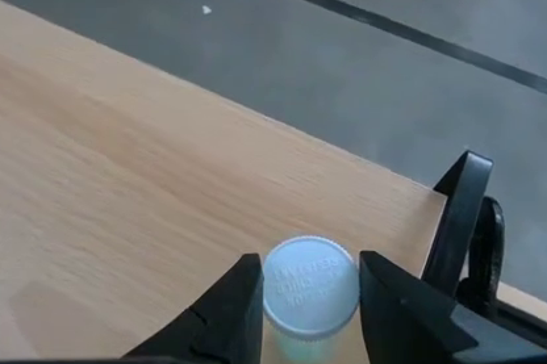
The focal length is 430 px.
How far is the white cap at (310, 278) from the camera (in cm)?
10.5
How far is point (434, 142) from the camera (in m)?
1.428
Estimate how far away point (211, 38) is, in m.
1.579
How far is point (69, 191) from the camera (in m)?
0.186
